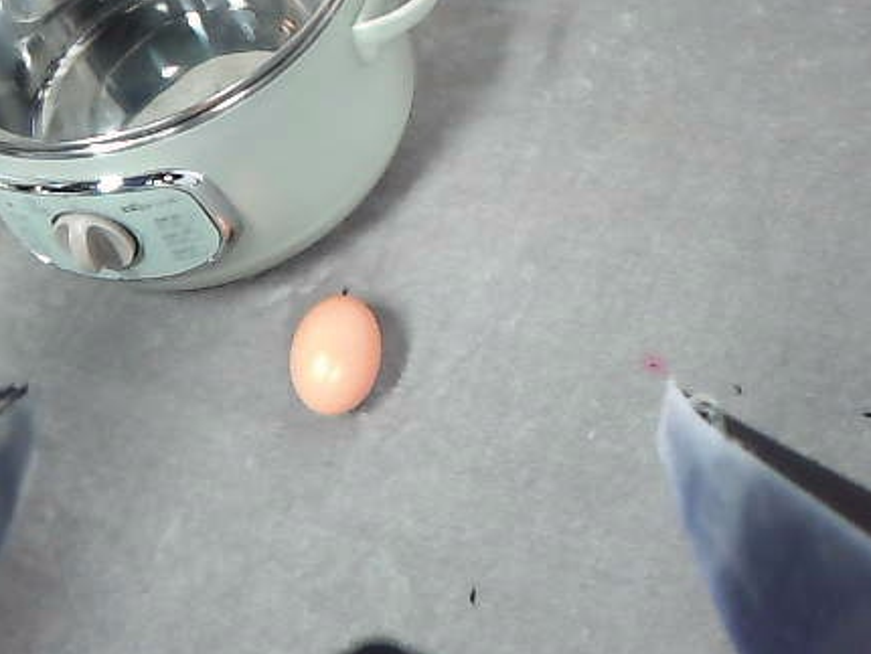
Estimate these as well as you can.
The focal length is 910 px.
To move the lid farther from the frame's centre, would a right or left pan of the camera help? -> Right.
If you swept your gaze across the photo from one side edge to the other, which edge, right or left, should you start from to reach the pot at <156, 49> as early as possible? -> Left.
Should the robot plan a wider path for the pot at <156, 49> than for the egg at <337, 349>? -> Yes.
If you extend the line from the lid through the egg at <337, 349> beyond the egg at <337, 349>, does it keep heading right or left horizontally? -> Right.
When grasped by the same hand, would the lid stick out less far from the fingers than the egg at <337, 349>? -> No.
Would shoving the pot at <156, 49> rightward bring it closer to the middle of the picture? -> Yes.
